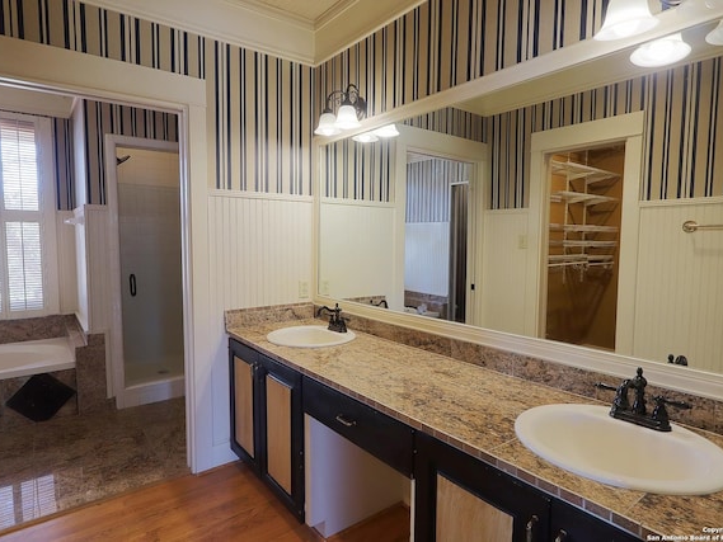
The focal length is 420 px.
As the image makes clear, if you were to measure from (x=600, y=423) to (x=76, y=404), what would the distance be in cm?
358

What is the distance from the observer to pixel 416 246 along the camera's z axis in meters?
2.23

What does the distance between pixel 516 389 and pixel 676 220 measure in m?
0.75

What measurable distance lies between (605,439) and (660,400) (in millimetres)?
186

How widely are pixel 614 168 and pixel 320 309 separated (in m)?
1.81

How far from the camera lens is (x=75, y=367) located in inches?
126

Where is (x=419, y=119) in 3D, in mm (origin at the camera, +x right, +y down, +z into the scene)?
(287, -746, 2084)

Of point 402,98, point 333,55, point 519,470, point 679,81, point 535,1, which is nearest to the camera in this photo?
point 519,470

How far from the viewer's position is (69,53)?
76.7 inches

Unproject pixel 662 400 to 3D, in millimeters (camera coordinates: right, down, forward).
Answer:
(825, 355, 1177)

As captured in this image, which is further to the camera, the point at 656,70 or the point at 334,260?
the point at 334,260

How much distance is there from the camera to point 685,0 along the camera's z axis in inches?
46.8

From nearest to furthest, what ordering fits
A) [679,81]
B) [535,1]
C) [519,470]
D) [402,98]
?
[519,470] → [679,81] → [535,1] → [402,98]

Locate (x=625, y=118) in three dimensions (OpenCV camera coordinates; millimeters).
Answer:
(867, -501, 1407)

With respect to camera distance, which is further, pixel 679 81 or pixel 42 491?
pixel 42 491

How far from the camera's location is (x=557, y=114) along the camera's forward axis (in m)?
1.59

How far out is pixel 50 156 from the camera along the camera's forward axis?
12.2ft

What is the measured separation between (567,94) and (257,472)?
2279 mm

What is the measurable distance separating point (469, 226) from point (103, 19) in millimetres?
2051

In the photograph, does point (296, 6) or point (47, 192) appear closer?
point (296, 6)

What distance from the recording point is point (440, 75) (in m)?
1.93

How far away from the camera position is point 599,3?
1363mm

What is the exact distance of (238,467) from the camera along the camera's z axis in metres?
2.55
